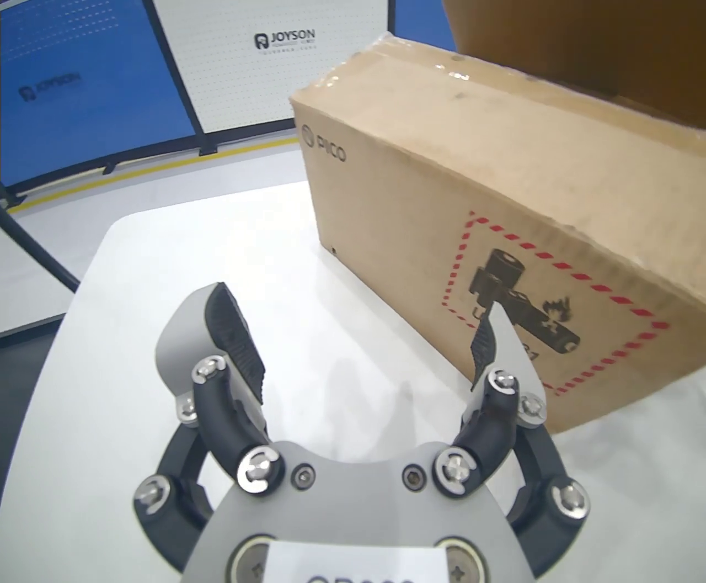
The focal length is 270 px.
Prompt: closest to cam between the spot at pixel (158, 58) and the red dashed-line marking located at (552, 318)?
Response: The red dashed-line marking located at (552, 318).

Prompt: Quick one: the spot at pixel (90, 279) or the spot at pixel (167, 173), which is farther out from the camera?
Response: The spot at pixel (167, 173).

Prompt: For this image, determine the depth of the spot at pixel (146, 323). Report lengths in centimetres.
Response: About 28.1 cm.

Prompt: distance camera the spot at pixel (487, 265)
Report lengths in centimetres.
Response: About 15.3 cm.

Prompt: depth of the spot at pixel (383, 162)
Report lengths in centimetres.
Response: About 17.1 cm.

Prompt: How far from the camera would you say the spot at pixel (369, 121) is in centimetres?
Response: About 17.3 cm.

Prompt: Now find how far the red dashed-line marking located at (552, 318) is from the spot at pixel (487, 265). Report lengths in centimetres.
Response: About 4.3 cm.

